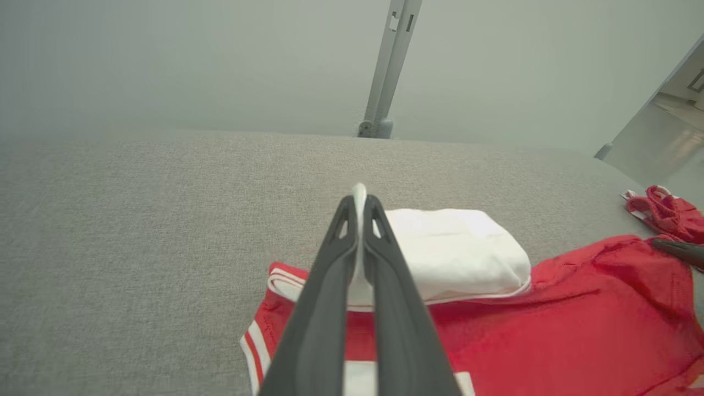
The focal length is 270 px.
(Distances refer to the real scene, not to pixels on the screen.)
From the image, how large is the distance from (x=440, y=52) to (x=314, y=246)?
24.82 inches

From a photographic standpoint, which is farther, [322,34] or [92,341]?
[322,34]

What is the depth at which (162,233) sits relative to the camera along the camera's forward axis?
0.22m

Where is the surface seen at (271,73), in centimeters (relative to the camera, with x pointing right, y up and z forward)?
(-18.1, 26.3, 60.2)

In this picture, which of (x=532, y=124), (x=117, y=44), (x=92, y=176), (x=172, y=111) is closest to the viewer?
(x=92, y=176)

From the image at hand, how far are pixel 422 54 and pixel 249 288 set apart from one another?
0.66m

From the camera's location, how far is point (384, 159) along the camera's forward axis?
1.229 feet

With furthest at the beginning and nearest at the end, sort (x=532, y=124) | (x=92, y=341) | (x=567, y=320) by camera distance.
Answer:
1. (x=532, y=124)
2. (x=567, y=320)
3. (x=92, y=341)

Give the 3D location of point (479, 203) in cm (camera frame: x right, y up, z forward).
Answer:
(15.8, -1.7, 33.0)

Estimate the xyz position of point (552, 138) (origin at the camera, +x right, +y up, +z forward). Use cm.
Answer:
(72.9, 18.4, 95.7)

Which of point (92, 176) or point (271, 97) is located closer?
point (92, 176)

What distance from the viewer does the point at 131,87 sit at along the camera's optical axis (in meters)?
0.55

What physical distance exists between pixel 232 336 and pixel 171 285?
0.202 feet

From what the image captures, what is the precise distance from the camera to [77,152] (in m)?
0.28

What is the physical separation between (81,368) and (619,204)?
2.129 ft

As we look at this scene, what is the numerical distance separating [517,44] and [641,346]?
720 mm

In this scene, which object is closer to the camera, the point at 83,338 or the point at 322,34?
the point at 83,338

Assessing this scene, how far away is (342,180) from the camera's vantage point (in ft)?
1.04

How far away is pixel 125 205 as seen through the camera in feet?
0.78

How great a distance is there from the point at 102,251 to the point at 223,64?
48.9cm

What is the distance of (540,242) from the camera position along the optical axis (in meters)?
0.30

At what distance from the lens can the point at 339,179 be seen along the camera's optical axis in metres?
0.32

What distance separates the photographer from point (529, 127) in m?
0.90
